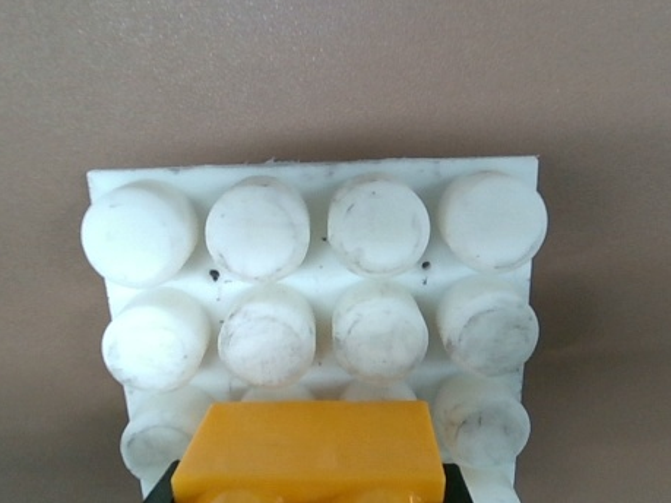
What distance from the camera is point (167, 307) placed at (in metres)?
0.158

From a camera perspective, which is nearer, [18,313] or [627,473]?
[18,313]

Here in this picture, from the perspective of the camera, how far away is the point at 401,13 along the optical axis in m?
0.157

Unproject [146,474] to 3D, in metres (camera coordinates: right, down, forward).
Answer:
(-0.056, 0.066, 0.167)

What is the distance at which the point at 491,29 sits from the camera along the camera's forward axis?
0.159 metres

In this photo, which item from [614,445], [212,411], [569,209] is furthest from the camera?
[614,445]

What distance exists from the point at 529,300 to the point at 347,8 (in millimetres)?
105

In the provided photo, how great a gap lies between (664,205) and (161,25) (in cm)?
15.8

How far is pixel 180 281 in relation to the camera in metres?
0.166

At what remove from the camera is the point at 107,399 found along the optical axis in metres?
0.187

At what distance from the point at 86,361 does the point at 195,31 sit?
0.107m

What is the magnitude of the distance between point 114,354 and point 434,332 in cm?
9.3

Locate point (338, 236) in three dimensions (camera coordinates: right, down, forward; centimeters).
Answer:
(0.1, -0.4, 15.1)

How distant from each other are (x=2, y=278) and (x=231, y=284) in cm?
7.1

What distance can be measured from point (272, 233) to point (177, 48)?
2.27 inches

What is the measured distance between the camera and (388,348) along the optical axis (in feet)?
0.526

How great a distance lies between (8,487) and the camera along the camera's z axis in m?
0.194

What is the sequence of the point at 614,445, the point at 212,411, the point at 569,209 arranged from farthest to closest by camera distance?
the point at 614,445
the point at 569,209
the point at 212,411

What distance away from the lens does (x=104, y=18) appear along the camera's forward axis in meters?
0.155

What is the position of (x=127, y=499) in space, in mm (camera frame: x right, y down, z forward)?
(-73, 87, 197)

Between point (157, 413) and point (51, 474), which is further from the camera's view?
point (51, 474)

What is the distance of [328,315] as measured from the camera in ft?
0.553
